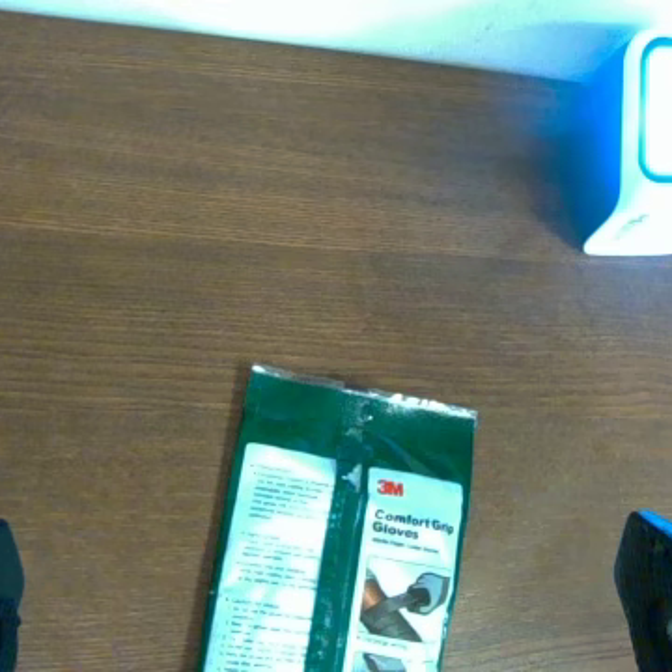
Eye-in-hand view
if the hand moves 100 millimeters straight ahead, does it still fall short of the packet at [348, 495]
Answer: yes
Identify whether the packet at [348, 495] is left or right of the gripper in the image.
Answer: right
